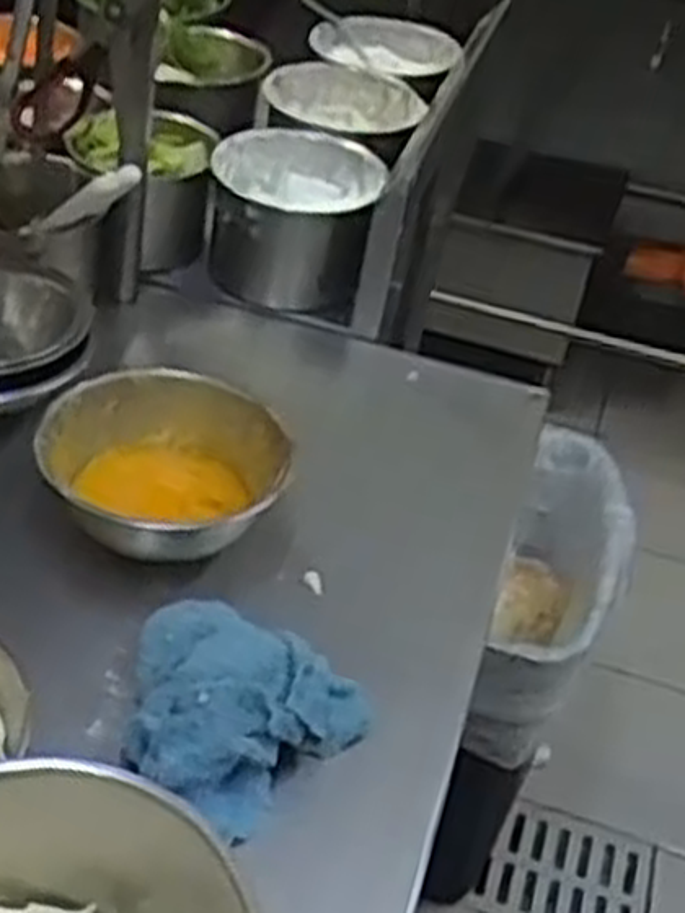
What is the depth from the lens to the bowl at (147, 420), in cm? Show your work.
Opposite edges: (32, 456), (293, 456)
Physical size parallel to the image plane ~ 17.8 cm
Size in pixels = 293 - 32 = 261 px
Focal length ~ 1280 px
Distance from the camera = focal length * physical size / size in pixels = 1280 * 17.8 / 261 = 87.3 cm
